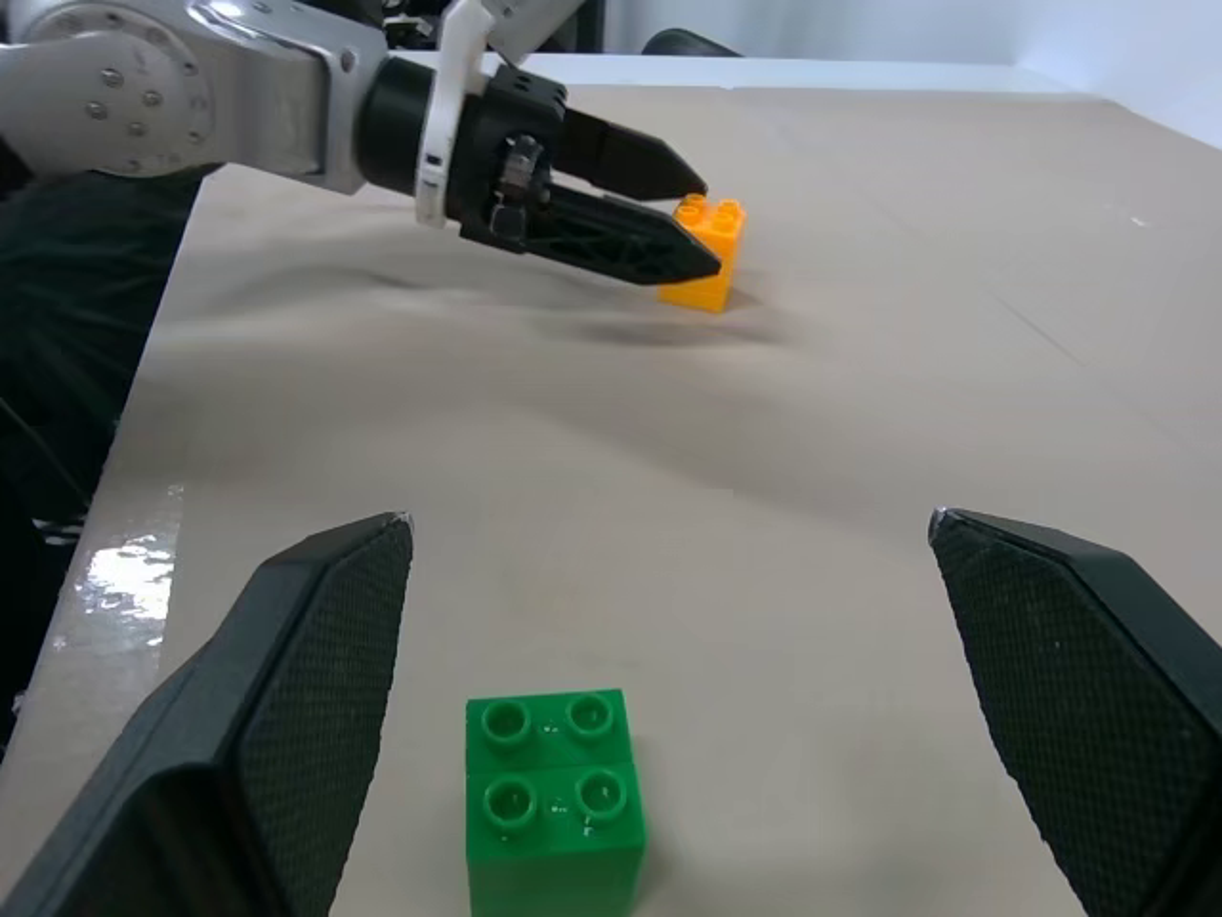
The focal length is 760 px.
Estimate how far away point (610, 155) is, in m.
0.33
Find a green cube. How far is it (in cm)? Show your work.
Position in the image: (554, 801)
Endpoints: (466, 802), (642, 802)
Apparent size = 642 - 466 = 176 px
Actual size ~ 3.2 cm
Depth = focal length * actual size / apparent size = 760 * 3.2 / 176 = 13.8 cm
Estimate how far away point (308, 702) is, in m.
0.07
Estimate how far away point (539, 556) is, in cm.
22.1
